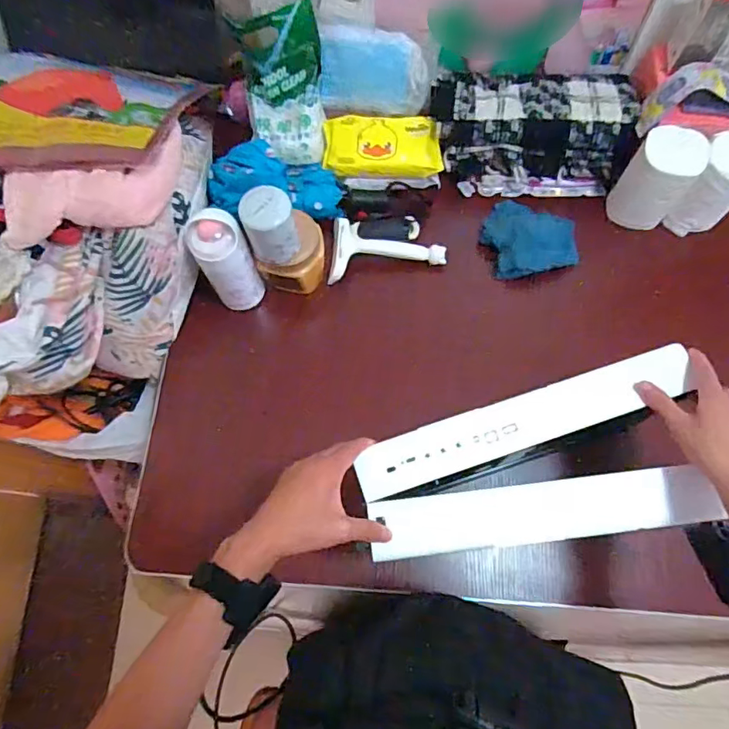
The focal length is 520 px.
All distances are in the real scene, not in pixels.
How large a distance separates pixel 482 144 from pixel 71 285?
60.4cm

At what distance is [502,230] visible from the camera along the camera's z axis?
771mm

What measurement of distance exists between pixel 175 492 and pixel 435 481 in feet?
1.326

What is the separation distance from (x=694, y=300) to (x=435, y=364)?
39.7 cm

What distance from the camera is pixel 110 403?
0.905m

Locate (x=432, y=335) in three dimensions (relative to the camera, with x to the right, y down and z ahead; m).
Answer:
(0.108, -0.046, 0.827)

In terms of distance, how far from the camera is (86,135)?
0.617 meters

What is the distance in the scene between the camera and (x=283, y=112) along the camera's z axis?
2.656ft

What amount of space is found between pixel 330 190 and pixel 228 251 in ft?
0.745

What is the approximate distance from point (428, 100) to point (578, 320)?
416 mm

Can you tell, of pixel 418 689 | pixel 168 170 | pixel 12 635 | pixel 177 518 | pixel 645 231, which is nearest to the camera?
pixel 418 689

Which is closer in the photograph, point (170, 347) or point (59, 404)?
point (170, 347)

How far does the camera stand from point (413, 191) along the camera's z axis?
2.665 feet

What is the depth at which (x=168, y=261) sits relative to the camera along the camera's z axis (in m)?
0.674

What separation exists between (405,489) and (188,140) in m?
0.588

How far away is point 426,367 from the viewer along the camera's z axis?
83.2 centimetres

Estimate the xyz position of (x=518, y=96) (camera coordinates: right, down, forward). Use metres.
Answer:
(0.228, -0.395, 0.765)

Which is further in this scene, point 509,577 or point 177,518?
point 177,518

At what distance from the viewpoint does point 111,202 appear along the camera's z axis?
61.7 cm

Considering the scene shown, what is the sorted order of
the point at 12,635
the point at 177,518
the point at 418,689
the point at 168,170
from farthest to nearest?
1. the point at 12,635
2. the point at 177,518
3. the point at 168,170
4. the point at 418,689

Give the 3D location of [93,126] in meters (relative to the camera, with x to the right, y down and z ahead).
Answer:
(-0.330, -0.290, 0.629)

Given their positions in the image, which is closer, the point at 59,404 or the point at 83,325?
the point at 83,325

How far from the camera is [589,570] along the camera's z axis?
2.113 feet
